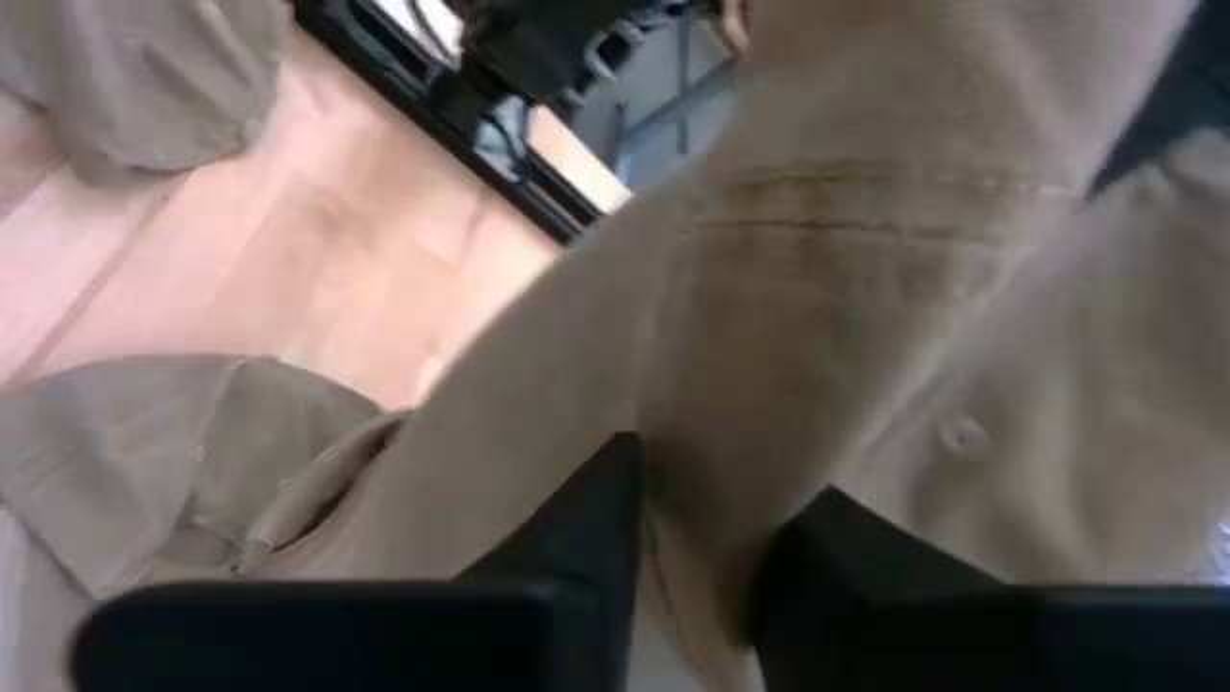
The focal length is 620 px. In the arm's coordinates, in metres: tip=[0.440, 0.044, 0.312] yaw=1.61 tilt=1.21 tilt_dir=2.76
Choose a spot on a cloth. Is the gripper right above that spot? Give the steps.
Cloth: at (865, 316)
Where the gripper would land: (127, 676)
Error right in the picture: about -0.015 m, after correcting for the viewing angle (in raw pixels, the point is right of the landing spot)
Error up in the picture: about -0.002 m
Picture right, in the arm's axes = (cos(yaw), sin(yaw)) = (cos(1.61), sin(1.61)) = (-0.039, 0.999)
Picture up, in the arm's axes = (-sin(yaw), cos(yaw)) = (-0.999, -0.039)
Move = error right * picture right + error up * picture up = -0.015 * (-0.039, 0.999) + (-0.002) * (-0.999, -0.039) = (0.003, -0.015) m
Target = tip + move = (0.440, 0.044) + (0.003, -0.015) = (0.443, 0.029) m
Length of the move = sqrt(0.003^2 + (-0.015)^2) = 0.015 m
Lined up (within 0.02 m)? 0.015 < 0.02, so yes
